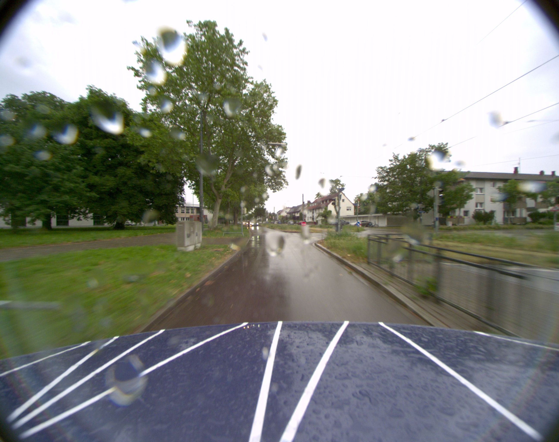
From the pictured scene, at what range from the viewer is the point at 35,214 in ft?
38.9

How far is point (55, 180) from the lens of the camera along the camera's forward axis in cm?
1294

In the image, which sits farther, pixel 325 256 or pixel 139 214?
pixel 139 214

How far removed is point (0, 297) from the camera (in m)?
3.51

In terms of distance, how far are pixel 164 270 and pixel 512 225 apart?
47.2 meters

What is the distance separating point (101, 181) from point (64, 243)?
10.9m

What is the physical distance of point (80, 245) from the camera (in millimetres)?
10099

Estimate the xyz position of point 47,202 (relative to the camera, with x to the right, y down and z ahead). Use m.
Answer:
(-15.02, -1.34, 12.68)

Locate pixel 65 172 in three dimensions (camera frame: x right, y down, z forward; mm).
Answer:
(-15641, -3667, 14253)

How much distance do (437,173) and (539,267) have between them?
29162 millimetres

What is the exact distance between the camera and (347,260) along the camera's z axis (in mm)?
7188

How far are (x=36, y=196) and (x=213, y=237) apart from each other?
11048 millimetres

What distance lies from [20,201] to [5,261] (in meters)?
9.48

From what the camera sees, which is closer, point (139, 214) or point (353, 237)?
point (353, 237)

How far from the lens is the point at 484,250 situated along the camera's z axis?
30.5ft

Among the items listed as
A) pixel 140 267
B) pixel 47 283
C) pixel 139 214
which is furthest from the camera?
pixel 139 214

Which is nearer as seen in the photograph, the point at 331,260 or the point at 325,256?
the point at 331,260

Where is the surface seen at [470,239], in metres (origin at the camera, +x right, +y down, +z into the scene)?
(12.09, 1.06, 12.53)

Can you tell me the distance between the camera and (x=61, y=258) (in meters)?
6.52

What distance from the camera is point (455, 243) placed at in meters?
12.1

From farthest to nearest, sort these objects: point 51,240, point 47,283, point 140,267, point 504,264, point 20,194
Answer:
point 20,194 → point 51,240 → point 504,264 → point 140,267 → point 47,283

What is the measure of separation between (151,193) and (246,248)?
54.1 feet

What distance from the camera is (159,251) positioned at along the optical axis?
8.67 metres
